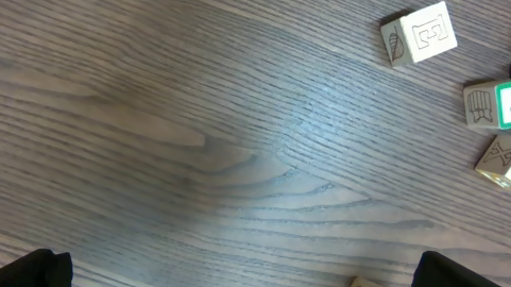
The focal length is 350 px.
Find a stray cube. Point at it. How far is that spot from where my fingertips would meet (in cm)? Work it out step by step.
Where the fingertips would meet: pixel (226, 270), depth: about 9.5 cm
Stray cube: pixel (503, 103), depth: about 22.4 cm
Ahead = object depth - fingertip depth = 22.4 - 9.5 = 12.9 cm
Right of the fingertips: about 18.0 cm
Down from the fingertips: about -6.3 cm
Distance = sqrt(ahead^2 + right^2 + down^2) = sqrt(12.9^2 + 18.0^2 + (-6.3)^2) = 23.0 cm
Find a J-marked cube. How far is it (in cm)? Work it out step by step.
Pixel: (418, 36)
Opposite edges: (411, 14), (427, 58)
Span in pixels = sqrt((427 - 411)^2 + (58 - 14)^2) = 47 px
Real span: about 3.0 cm
Distance = focal length * real span / span in pixels = 350 * 3.0 / 47 = 22.3 cm
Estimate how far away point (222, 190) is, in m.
0.257
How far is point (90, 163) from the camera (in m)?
0.251
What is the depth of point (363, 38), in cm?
24.7
